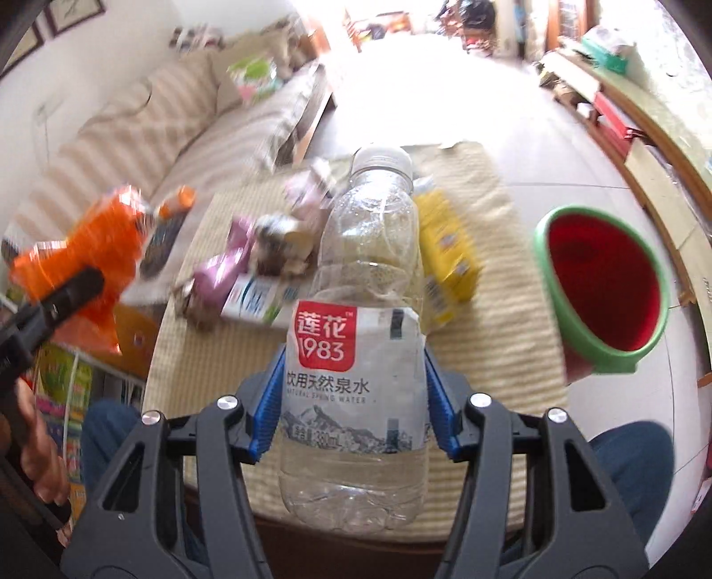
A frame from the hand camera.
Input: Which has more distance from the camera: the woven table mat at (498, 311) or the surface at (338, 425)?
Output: The woven table mat at (498, 311), by depth.
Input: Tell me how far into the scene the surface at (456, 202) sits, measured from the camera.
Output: The depth is 33.2 cm.
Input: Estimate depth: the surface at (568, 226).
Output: Roughly 32.5 cm.
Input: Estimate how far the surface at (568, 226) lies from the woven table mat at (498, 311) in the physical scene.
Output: ~23.7 cm
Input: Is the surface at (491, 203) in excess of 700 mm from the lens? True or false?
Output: False.
